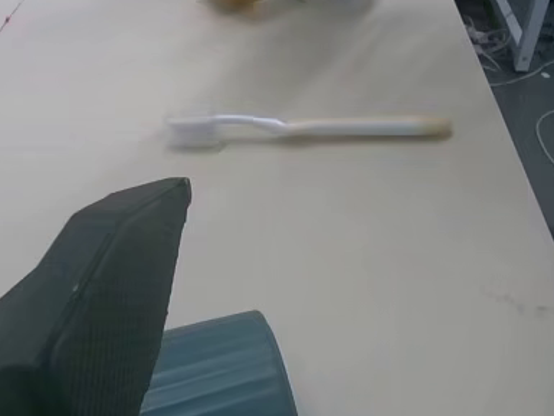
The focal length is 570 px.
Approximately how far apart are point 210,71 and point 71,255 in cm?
36.8

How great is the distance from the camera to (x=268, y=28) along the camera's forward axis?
1.506 ft

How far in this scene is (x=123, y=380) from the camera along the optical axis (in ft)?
0.247

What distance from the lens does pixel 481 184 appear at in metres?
0.320

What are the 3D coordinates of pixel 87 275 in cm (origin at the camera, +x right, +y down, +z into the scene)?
(-2.2, 0.8, 6.9)

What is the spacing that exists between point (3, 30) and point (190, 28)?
0.164 meters

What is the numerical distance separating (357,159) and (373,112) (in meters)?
0.046

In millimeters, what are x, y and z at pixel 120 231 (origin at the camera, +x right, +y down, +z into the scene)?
(-20, 3, 76)

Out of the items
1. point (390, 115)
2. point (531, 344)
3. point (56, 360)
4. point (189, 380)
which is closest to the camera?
point (56, 360)

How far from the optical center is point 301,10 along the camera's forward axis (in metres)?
0.473

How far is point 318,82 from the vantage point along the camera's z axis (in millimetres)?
401

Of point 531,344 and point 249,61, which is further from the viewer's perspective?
point 249,61

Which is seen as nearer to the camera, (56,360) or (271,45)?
(56,360)

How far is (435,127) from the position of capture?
34.6 cm

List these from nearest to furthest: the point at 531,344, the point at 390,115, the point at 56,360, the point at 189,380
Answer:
1. the point at 56,360
2. the point at 189,380
3. the point at 531,344
4. the point at 390,115

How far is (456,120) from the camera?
1.179 feet

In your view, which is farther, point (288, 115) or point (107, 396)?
point (288, 115)

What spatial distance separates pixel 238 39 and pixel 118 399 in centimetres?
40.9

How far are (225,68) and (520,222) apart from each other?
242 millimetres

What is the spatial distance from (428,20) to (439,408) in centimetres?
32.1

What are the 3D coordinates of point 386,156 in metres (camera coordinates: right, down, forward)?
(0.068, -0.032, 0.344)

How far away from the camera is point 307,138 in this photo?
1.179 feet

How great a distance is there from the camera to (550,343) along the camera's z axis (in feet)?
0.824
